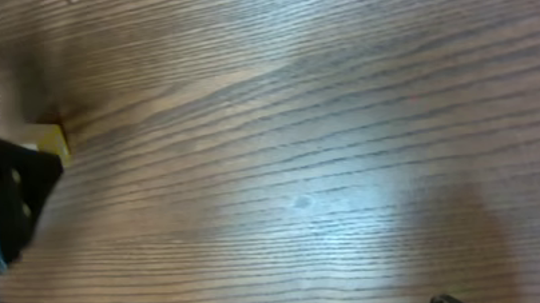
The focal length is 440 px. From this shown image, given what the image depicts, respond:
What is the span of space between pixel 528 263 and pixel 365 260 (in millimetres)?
94

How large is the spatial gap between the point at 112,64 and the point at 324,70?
13.8 cm

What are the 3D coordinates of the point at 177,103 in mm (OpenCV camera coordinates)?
(-62, -32, 284)

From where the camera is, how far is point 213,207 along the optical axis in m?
0.311

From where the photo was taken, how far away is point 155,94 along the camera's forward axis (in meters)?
0.284

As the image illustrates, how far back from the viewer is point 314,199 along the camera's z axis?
11.54 inches

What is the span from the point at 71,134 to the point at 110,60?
0.070 meters

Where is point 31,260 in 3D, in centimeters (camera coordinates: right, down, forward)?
(-22.0, 10.1, 37.3)

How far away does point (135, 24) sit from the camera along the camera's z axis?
268mm

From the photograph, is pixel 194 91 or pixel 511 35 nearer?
pixel 511 35

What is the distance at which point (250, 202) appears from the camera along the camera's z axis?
30.3cm

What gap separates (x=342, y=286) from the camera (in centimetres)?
31.6

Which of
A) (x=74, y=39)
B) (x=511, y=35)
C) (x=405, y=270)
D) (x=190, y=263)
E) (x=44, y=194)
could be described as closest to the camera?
(x=511, y=35)

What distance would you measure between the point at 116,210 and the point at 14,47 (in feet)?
0.467

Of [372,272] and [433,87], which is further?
[372,272]

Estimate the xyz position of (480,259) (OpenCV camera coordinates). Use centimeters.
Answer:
(13.0, 6.8, 28.8)

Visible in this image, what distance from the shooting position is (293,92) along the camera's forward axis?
0.878 ft

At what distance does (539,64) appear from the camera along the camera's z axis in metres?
0.240

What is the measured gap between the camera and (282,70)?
0.864 feet

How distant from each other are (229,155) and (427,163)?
0.399 feet

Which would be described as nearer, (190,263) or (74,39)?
(74,39)

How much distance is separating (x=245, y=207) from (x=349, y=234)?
0.072 meters

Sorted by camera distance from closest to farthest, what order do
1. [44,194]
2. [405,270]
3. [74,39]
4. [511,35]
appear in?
[511,35]
[44,194]
[74,39]
[405,270]
